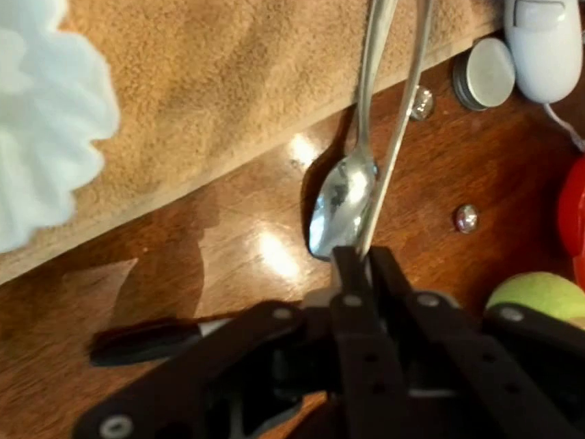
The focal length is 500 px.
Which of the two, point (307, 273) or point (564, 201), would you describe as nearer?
point (307, 273)

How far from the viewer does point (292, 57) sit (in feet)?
0.840

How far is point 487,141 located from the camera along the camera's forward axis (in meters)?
0.339

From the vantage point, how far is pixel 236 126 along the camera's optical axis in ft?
0.798

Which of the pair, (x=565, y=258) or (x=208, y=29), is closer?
(x=208, y=29)

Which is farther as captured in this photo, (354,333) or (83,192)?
(83,192)

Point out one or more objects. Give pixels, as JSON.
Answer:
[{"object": "spoon", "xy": [396, 142]}]

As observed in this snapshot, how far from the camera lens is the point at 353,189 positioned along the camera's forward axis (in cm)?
27.3

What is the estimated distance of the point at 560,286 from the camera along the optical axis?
31.3 centimetres

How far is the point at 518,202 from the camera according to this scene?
0.358 m

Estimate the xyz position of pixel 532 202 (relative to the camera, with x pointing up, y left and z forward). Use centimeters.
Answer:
(1.2, -17.0, 36.5)

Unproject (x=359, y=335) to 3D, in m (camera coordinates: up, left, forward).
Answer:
(-0.024, -0.014, 0.105)

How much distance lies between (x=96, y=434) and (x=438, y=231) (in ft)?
0.912

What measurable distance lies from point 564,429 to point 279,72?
8.27 inches

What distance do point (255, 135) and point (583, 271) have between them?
0.740 feet

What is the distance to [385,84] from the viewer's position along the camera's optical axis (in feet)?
0.950

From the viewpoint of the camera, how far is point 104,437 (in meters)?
0.080

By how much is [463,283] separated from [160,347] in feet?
0.681
